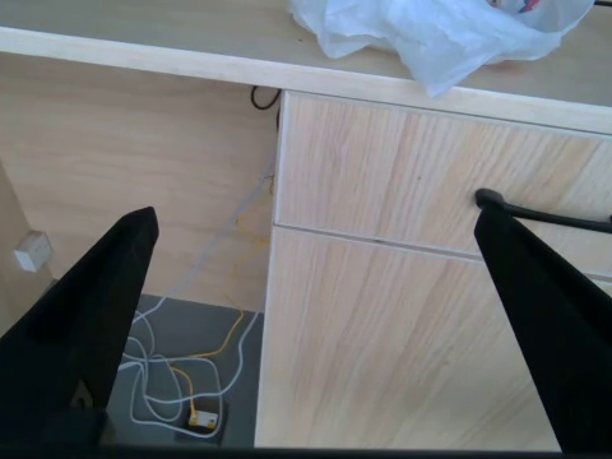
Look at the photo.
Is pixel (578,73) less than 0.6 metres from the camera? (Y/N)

Y

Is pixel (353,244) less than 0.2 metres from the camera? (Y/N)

N

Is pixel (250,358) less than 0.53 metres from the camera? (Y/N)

N

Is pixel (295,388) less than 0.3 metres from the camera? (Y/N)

N

